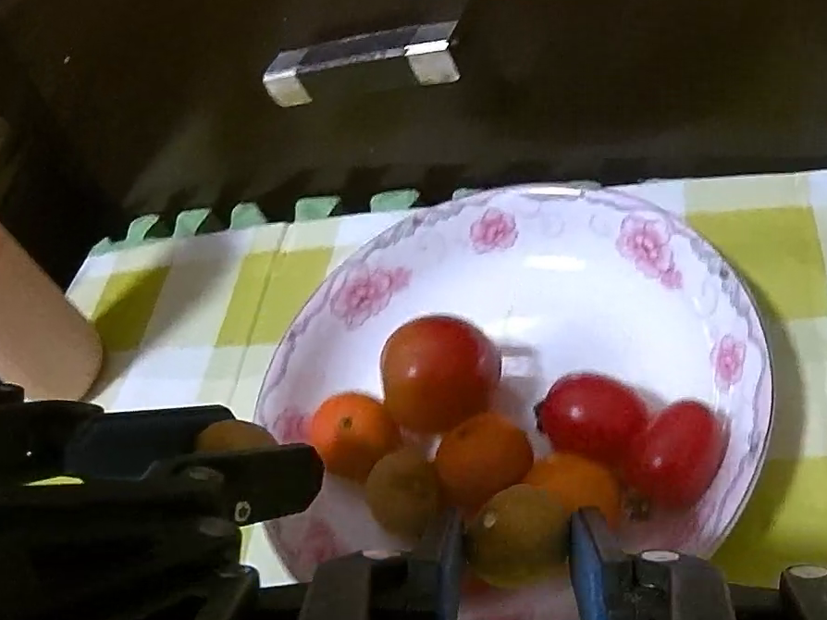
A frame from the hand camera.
For grasp planning: is the width of the large red tomato at (438, 373) less than 0.056 meters?

Yes.

left or right: which way does the flowered bowl at (746, 313) go to reach the matching brown-green fruit at (519, 535)?

Left.

If the robot picked up the flowered bowl at (746, 313), which horizontal direction would it need to carry it to reach the large red tomato at (438, 373)?

Left.

Looking at the matching brown-green fruit at (519, 535), would the large red tomato at (438, 373) have to come closer to the camera or go farther from it to end up there?

Closer.

Is the flowered bowl at (746, 313) positioned nearer to the camera than the matching brown-green fruit at (519, 535), or farther away from it? Answer with closer or farther.

Farther.

which way does the matching brown-green fruit at (519, 535) move in the image to get to the flowered bowl at (746, 313), up or down?

Up.

Starting at the large red tomato at (438, 373) in the picture, would you move down or up to reach the matching brown-green fruit at (519, 535)?

Down.

